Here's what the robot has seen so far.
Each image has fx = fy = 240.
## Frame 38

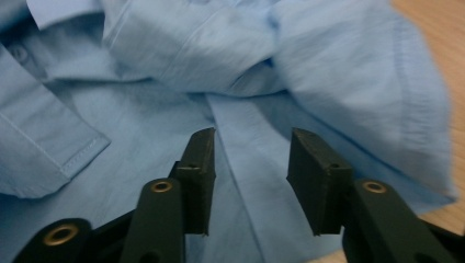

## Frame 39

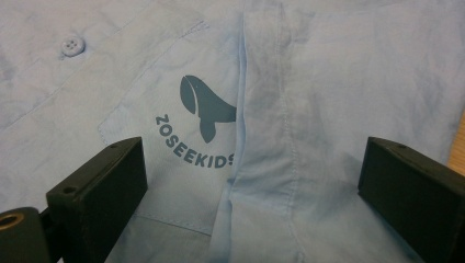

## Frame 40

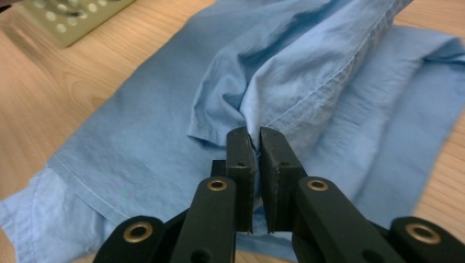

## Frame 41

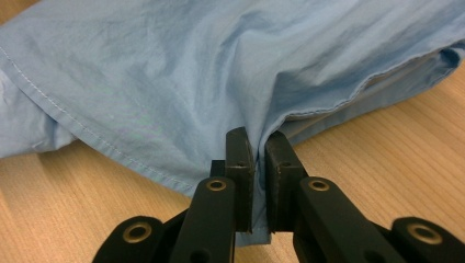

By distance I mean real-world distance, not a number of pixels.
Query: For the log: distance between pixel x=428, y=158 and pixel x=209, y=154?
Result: ~13.2 centimeters.
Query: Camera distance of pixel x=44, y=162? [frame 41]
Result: ~14.2 centimeters.
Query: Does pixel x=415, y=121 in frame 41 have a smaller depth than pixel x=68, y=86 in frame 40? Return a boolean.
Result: True
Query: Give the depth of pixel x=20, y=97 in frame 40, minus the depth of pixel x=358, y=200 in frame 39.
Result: 16.6 centimeters.
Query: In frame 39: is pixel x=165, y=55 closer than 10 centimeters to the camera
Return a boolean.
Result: False
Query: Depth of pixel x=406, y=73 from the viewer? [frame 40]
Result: ~17.2 centimeters.
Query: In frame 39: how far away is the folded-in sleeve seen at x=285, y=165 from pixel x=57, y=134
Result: ~12.8 centimeters.
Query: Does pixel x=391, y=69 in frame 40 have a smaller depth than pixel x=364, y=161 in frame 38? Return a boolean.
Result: False
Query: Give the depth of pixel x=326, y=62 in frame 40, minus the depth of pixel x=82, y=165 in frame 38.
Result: 3.6 centimeters.
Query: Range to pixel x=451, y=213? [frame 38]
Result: ~11.8 centimeters.
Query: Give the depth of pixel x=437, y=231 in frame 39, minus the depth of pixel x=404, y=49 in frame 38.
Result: -3.3 centimeters.
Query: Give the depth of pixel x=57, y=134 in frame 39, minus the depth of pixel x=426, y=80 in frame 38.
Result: 4.3 centimeters.
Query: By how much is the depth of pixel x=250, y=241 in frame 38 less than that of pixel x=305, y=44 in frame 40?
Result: 4.1 centimeters.
